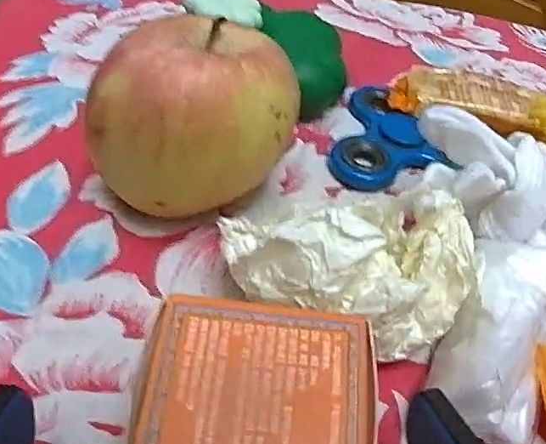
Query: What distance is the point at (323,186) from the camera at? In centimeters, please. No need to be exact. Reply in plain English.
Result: The point at (323,186) lies at roughly 21 cm from the camera.
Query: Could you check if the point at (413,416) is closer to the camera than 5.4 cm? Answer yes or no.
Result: no
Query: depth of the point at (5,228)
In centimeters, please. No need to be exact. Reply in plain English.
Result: In this image, the depth of the point at (5,228) is roughly 18 cm.
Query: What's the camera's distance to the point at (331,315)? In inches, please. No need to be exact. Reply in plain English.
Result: The point at (331,315) lies at roughly 4 in from the camera.
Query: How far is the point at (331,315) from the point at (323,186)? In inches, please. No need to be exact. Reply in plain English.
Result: The 3D distance between the point at (331,315) and the point at (323,186) comes to 4 in.
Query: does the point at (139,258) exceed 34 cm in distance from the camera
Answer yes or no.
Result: no
